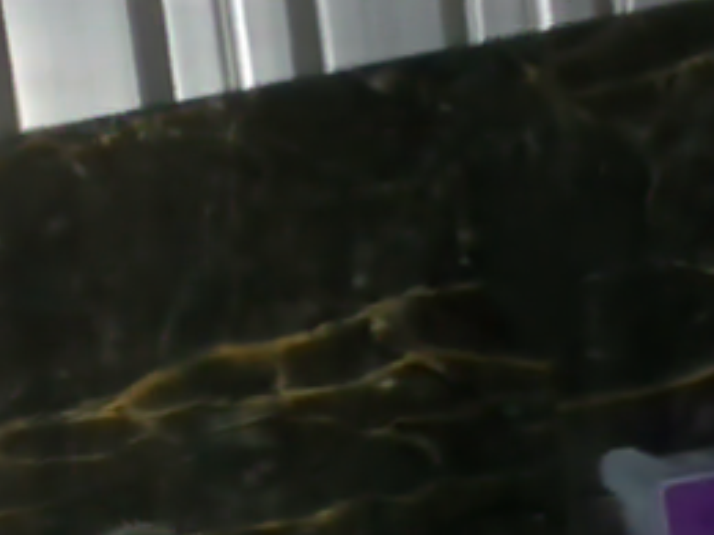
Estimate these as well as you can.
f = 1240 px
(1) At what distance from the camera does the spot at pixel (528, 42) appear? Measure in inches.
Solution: The camera is 12.7 in from the spot at pixel (528, 42).
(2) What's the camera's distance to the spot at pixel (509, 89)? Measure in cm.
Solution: 32.2 cm from the camera.
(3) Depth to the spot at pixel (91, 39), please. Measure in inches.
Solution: About 12.2 in from the camera.
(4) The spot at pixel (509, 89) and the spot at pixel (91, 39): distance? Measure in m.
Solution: It comes to 0.107 m.
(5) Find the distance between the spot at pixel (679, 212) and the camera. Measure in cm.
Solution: The depth is 32.8 cm.
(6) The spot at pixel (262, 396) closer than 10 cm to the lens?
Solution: No
